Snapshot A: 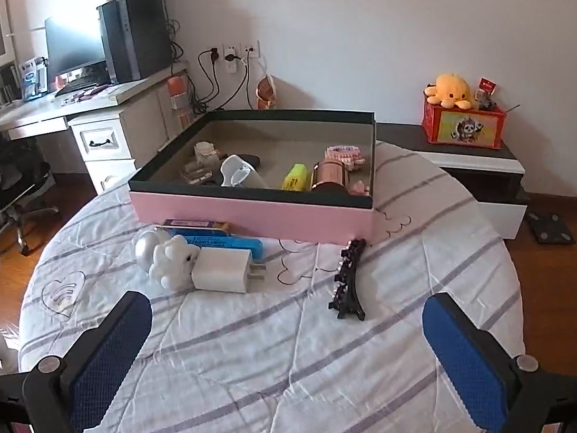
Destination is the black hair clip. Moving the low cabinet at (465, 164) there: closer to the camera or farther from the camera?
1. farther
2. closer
2
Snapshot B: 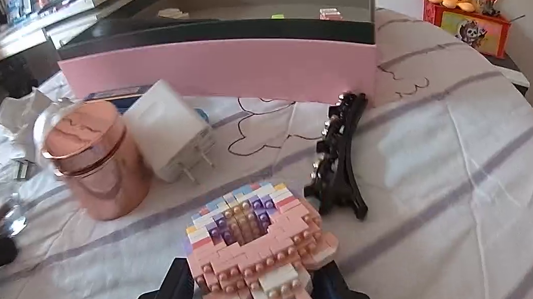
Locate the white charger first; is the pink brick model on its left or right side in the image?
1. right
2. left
1
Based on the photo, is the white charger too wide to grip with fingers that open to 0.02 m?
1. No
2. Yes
2
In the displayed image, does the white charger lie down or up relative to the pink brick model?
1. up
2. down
1
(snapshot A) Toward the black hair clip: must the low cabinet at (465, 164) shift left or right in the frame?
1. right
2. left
2
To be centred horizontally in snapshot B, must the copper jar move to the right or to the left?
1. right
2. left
1
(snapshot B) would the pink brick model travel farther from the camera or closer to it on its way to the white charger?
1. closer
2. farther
2
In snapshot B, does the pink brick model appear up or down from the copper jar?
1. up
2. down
2
